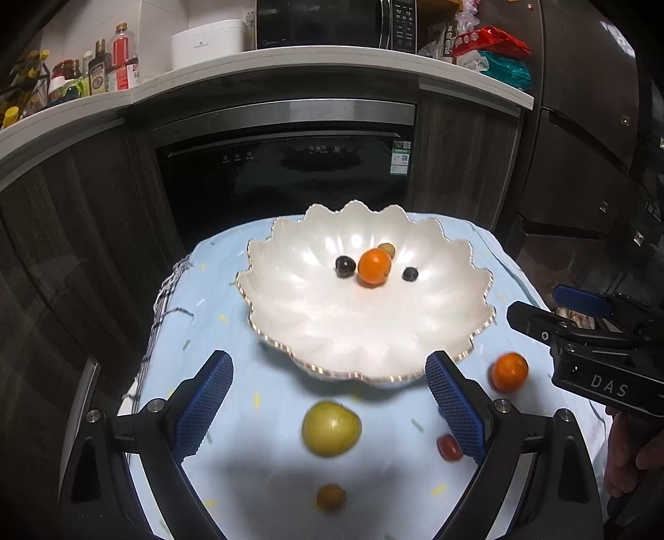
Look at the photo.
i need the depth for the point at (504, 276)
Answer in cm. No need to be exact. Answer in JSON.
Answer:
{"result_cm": 34}
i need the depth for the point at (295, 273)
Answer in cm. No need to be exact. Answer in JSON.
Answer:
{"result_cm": 33}
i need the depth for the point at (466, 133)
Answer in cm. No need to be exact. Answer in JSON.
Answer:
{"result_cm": 47}
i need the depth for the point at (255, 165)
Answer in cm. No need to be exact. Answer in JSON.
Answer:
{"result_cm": 50}
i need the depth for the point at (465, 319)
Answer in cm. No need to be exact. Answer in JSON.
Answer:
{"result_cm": 25}
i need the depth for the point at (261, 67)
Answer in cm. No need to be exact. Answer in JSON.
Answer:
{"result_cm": 34}
